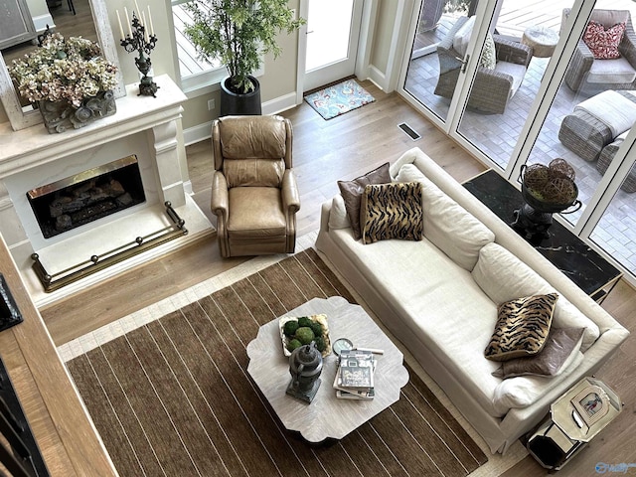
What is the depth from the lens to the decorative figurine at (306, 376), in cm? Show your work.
Opposite edges: (312, 341), (306, 404)
Actual span across the line of sight ≈ 38.2 cm
Apparent span = √((312 − 306)² + (404 − 341)²) = 63 px
Focal length ≈ 600 px
Distance = focal length × actual span / apparent span = 600 × 38.2 / 63 = 363.8 cm
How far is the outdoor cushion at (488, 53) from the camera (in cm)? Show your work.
Opposite edges: (491, 33), (483, 68)
Actual span across the line of sight ≈ 33.1 cm
Apparent span = √((491 − 483)² + (68 − 33)²) = 36 px
Distance = focal length × actual span / apparent span = 600 × 33.1 / 36 = 551.7 cm
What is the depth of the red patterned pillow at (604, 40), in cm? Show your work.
Opposite edges: (582, 38), (622, 38)
Actual span across the line of sight ≈ 31.1 cm
Apparent span = 622 − 582 = 40 px
Distance = focal length × actual span / apparent span = 600 × 31.1 / 40 = 466.5 cm
